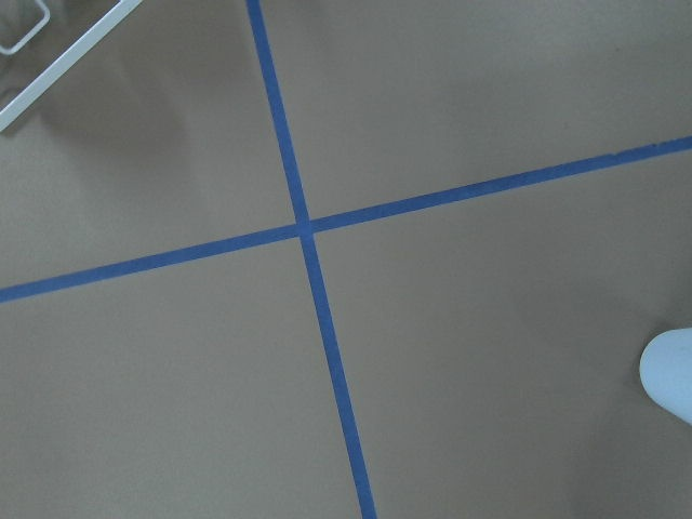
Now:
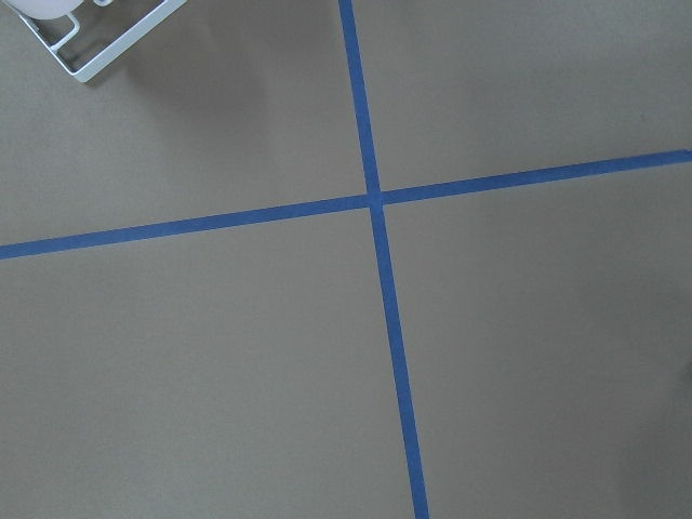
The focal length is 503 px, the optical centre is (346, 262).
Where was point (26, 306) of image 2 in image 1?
out of view
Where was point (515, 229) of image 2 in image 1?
[447, 247]
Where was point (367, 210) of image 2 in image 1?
[297, 239]
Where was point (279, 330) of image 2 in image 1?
[217, 369]
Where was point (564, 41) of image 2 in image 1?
[483, 54]
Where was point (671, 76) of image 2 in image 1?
[592, 81]
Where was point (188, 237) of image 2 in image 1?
[117, 282]
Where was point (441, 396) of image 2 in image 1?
[386, 422]
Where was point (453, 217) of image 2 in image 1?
[385, 240]
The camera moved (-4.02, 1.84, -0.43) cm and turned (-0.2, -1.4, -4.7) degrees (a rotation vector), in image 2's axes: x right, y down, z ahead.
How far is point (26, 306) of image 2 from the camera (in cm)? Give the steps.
Same point in image 1: out of view, so can't triangulate
Estimated depth ≈ 36.9 cm
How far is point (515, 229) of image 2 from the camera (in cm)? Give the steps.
Same point in image 1: (447, 247)
Lens distortion: small
Without the rotation = (447, 247) rotated by (0.2, 1.4, 4.7) degrees = (461, 254)
Disparity in x = 461 - 515 = -54 px
Pixels from centre = 461 - 346 = 115 px
Depth = (focal length * move right - pixels from centre * move ahead) / disparity = (503 * (-4.02) - 115 * (-0.43)) / (-54) = (-2022.06 - (-49.45)) / (-54) = -1972.61 / (-54) = 36.5 cm
